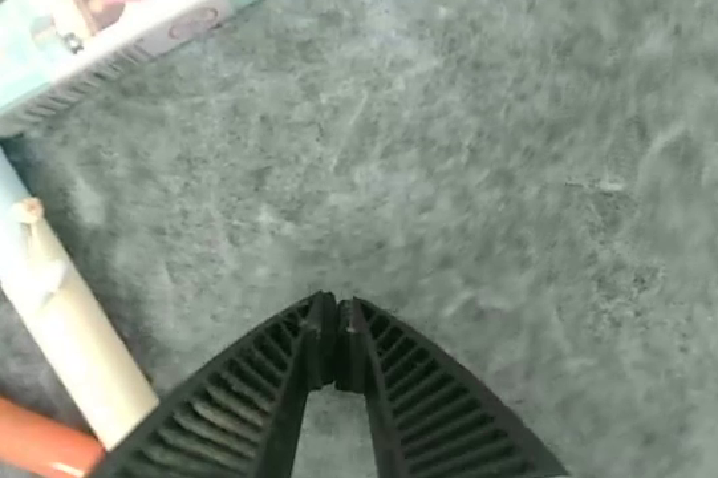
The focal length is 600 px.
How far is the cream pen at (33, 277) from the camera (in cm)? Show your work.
True size ≈ 1.3 cm
Endpoints: (5, 295), (68, 256)
Size in the image = √((68 - 5)² + (295 - 256)²) = 74 px
Distance from the camera = focal length × true size / size in the image = 600 × 1.3 / 74 = 10.5 cm
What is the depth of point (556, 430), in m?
0.12
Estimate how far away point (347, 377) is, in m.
0.11
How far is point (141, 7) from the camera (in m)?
0.10
